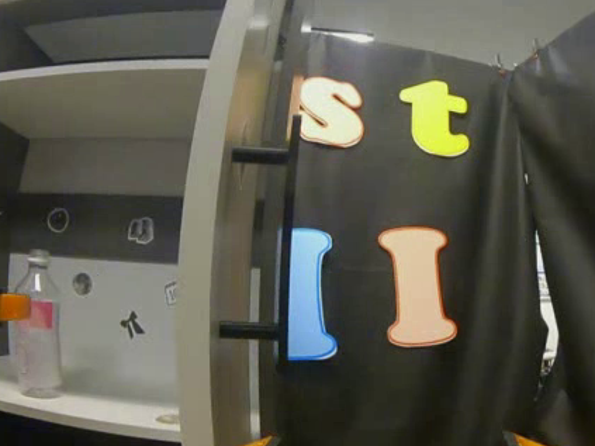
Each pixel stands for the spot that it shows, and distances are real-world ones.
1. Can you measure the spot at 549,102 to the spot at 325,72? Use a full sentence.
Measured in 3D, the distance from the spot at 549,102 to the spot at 325,72 is 23.2 inches.
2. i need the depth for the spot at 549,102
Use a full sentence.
The distance between the lens and the spot at 549,102 is 39.0 inches.
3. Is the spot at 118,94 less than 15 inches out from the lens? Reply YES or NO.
NO
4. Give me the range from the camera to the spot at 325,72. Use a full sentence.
The spot at 325,72 has a depth from the camera of 44.2 inches.
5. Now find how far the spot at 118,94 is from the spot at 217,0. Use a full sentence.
The vector from the spot at 217,0 to the spot at 118,94 has a length of 7.8 inches.
